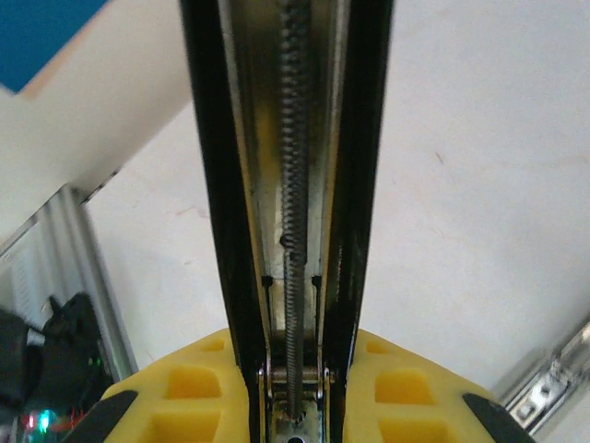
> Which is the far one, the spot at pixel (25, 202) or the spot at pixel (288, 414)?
The spot at pixel (25, 202)
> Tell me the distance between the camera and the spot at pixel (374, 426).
5.7 cm
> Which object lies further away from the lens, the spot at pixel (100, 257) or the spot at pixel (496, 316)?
The spot at pixel (100, 257)
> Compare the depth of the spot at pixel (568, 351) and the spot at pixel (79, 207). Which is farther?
The spot at pixel (79, 207)
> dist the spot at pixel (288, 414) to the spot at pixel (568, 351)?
19.8 cm
